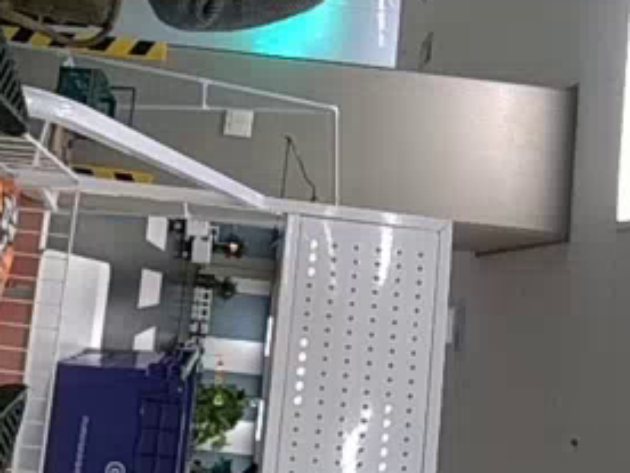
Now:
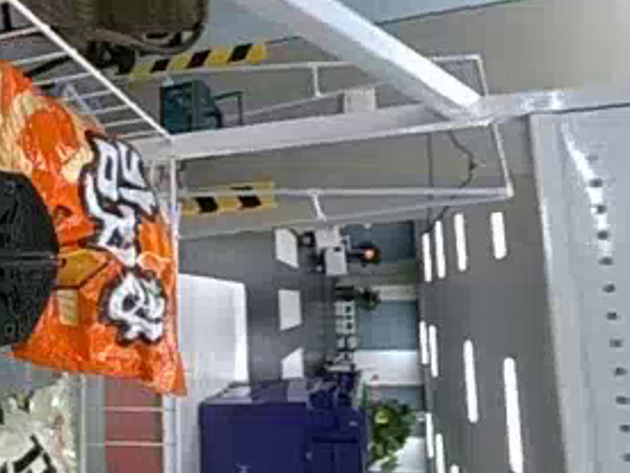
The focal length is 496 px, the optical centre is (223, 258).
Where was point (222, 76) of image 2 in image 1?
[121, 70]
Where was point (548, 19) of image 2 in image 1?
[393, 91]
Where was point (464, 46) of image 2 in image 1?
[328, 97]
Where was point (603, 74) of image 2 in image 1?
[421, 145]
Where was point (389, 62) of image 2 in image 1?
[207, 188]
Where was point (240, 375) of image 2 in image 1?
[94, 343]
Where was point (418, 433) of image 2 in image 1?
[249, 417]
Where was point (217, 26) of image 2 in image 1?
[129, 13]
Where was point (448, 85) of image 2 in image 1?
[242, 197]
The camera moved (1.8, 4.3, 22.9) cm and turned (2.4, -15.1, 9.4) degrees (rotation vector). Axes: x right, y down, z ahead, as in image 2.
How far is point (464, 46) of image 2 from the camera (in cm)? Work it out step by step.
Same point in image 1: (328, 97)
Lens distortion: small
Corrected for the turn = (328, 97) rotated by (-2.4, 15.1, -9.4) degrees = (443, 79)
Shift in y = 79 − 46 = 33 px
Pixels from centre = 79 − 258 = -179 px
Depth = (focal length × move down − pixels from centre × move ahead) / shift = (496 × 4.3 − (-179) × 22.9) / 33 = (2132.8 − (-4099.1)) / 33 = 6231.9 / 33 = 188.8 cm
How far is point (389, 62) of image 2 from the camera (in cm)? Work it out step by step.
Same point in image 1: (207, 188)
Lens distortion: small
Corrected for the turn = (207, 188) rotated by (-2.4, 15.1, -9.4) degrees = (329, 200)
Shift in y = 200 − 62 = 138 px
Pixels from centre = 200 − 258 = -58 px
Depth = (focal length × move down − pixels from centre × move ahead) / shift = (496 × 4.3 − (-58) × 22.9) / 138 = (2132.8 − (-1328.2)) / 138 = 3461 / 138 = 25.1 cm
